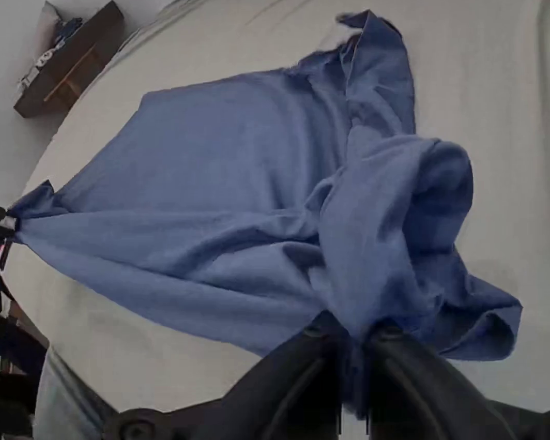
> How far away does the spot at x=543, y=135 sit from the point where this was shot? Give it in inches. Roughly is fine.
Its depth is about 7 inches.
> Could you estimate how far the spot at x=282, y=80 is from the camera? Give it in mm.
About 372 millimetres.
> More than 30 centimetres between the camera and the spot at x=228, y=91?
Yes.
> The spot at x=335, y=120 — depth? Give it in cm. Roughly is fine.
That's 29 centimetres.
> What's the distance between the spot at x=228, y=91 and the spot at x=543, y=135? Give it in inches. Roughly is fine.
Close to 17 inches.
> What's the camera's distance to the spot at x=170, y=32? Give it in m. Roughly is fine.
The spot at x=170, y=32 sits about 0.88 metres away.
